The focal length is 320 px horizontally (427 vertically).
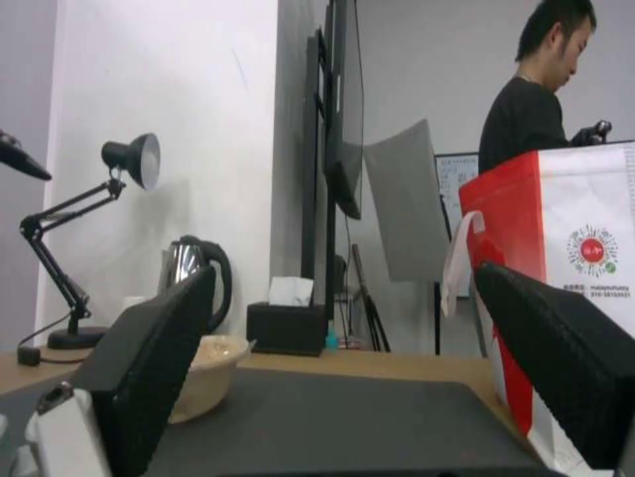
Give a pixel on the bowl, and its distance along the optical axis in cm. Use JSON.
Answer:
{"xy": [205, 371], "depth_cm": 42.5}

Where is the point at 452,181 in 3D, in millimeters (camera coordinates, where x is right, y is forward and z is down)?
(1028, 2547, -340)

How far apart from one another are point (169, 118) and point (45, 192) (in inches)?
19.69

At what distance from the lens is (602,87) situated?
2.67m

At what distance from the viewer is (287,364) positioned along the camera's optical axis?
76.0 centimetres

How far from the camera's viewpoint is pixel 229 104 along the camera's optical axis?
1024 mm

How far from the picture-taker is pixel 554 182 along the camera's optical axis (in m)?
0.38

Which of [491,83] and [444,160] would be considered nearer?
[444,160]

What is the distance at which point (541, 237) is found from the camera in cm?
37.7

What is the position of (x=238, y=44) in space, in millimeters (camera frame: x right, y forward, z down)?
(-263, 1029, -464)

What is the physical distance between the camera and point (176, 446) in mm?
381

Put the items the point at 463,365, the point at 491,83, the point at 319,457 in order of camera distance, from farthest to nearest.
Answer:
the point at 491,83, the point at 463,365, the point at 319,457

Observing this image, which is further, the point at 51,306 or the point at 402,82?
the point at 402,82

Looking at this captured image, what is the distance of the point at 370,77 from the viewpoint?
3093mm

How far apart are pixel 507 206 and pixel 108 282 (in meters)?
1.16

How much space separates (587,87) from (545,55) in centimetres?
206.8

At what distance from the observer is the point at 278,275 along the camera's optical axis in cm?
103.7

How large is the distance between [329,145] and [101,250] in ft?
2.67
